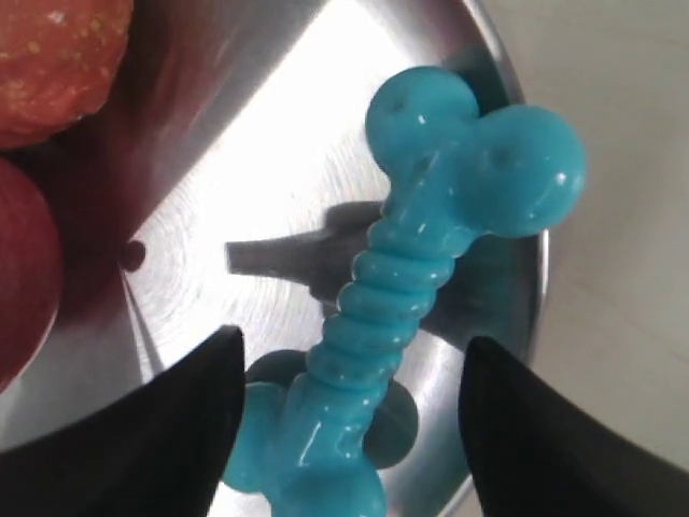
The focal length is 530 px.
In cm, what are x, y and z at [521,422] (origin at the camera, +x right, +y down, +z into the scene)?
(2.8, 2.9, 8.3)

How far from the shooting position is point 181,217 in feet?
0.542

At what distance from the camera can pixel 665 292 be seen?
16.0 cm

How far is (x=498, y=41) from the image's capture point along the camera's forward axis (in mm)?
140

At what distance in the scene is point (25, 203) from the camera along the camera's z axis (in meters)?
0.128

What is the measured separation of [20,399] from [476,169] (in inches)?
6.53

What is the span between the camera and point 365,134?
0.146m

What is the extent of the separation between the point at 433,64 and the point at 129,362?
13.2cm

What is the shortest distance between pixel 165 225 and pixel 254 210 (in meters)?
0.029

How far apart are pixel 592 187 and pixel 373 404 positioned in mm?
90

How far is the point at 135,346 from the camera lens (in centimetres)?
17.4

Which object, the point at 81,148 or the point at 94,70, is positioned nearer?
the point at 94,70

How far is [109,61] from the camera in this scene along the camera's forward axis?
0.123 metres

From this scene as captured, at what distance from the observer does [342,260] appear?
163 millimetres

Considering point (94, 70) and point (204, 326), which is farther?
point (204, 326)

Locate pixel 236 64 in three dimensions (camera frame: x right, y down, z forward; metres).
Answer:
(-0.031, -0.050, 0.156)

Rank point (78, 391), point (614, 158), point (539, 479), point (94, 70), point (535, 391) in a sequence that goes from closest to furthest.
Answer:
point (539, 479), point (535, 391), point (94, 70), point (614, 158), point (78, 391)

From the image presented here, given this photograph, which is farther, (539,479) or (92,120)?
(92,120)

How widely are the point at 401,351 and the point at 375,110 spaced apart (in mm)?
63

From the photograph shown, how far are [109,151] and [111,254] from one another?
0.032m

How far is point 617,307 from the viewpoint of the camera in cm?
16.2

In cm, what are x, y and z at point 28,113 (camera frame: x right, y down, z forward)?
(-7.1, -2.8, 12.0)

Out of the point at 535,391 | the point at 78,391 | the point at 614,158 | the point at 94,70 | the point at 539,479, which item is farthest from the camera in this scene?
the point at 78,391
